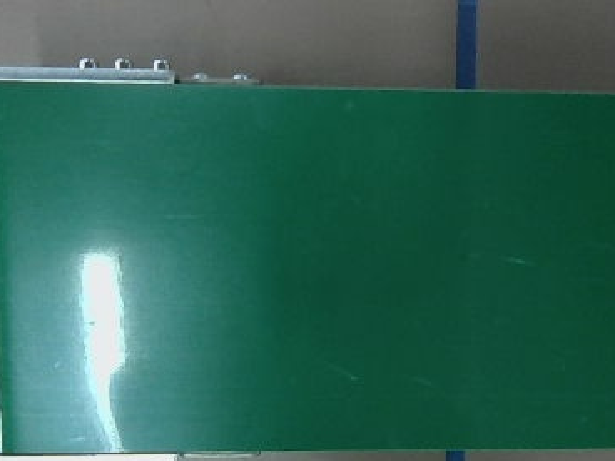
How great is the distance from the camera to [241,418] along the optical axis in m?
0.315

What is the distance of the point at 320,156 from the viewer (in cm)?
31.4

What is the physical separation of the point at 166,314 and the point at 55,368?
5.0cm

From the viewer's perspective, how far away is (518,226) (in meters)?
0.318

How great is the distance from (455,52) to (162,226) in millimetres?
170

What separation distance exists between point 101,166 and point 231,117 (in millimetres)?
55

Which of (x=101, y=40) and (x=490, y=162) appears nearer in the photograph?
(x=490, y=162)

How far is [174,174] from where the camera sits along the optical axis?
0.312 meters

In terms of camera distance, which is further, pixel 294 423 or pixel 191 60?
pixel 191 60

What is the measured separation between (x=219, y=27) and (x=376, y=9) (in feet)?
0.249

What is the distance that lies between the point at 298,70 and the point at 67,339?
0.548ft

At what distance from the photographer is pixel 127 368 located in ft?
1.029

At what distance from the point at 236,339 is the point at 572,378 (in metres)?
0.142

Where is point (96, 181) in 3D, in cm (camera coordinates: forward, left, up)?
(31.1, 8.4, 1.9)

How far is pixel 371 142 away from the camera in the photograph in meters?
0.315

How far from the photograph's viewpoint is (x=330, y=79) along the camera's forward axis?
38.1 cm

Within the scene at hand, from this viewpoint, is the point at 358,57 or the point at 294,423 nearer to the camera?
the point at 294,423

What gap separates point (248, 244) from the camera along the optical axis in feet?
1.034

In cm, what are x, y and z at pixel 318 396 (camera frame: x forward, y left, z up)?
(31.6, -0.4, -6.9)

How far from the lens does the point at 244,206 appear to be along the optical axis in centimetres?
31.4

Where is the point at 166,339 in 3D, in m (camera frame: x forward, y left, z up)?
(0.314, 0.058, -0.045)
